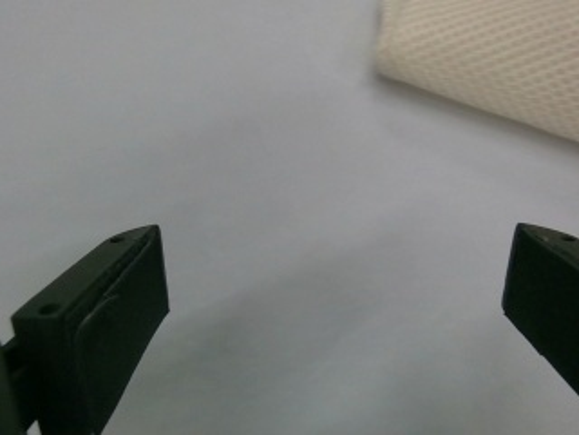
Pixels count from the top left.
- measured distance the surface at (x=286, y=240) to the surface at (x=514, y=149) (centimetres): 11.7
- the surface at (x=58, y=367) camera depth (centimetres): 6.0
- sensor-to-surface at (x=330, y=124) distance (centimetres): 17.8
- est. distance the surface at (x=312, y=209) to the surface at (x=545, y=343) (centimetres): 9.5
- closer one (the surface at (x=545, y=343), the surface at (x=312, y=209)): surface at (x=545, y=343)
- distance the surface at (x=58, y=367) to the surface at (x=243, y=289) (centimetres): 8.1
